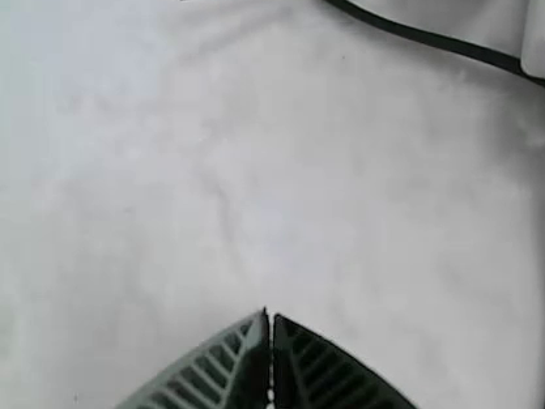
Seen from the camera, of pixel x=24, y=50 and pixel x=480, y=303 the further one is pixel x=24, y=50.
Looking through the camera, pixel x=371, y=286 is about 13.9 cm away.
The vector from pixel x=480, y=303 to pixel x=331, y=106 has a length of 6.0 cm.
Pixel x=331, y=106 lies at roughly 15.0 cm from the camera.
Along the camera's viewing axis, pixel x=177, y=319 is 15.3 cm out.
